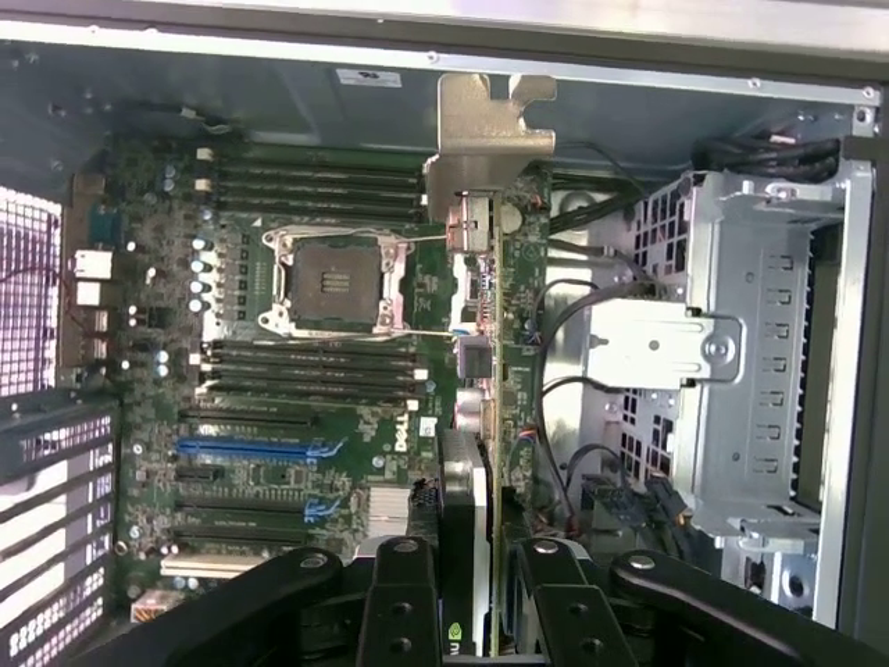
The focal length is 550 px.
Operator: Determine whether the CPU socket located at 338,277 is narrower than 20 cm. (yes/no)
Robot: Yes
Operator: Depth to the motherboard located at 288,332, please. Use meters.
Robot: 0.371 m
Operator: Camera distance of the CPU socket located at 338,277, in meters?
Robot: 0.371 m
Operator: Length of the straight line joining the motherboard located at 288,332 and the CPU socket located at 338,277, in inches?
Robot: 2.0 in
